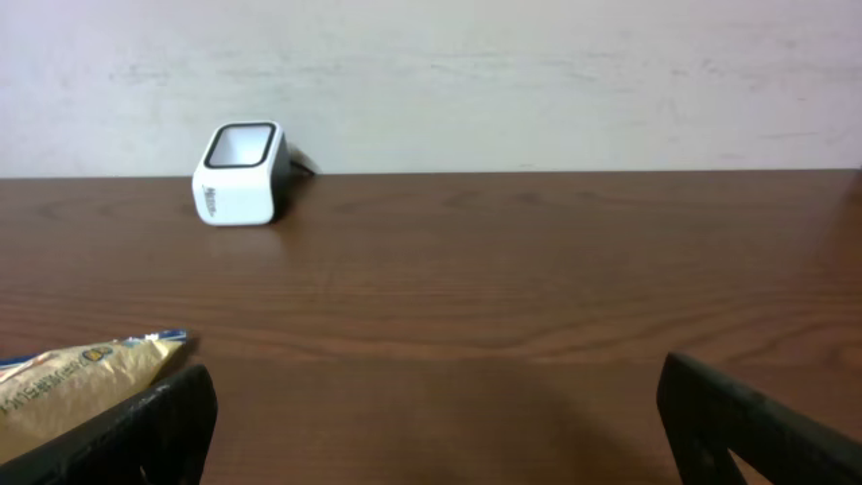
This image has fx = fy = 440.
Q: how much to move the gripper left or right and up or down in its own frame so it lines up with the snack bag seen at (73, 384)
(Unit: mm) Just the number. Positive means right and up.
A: -209, -112
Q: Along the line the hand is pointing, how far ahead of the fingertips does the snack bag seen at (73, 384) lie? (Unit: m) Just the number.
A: 0.123
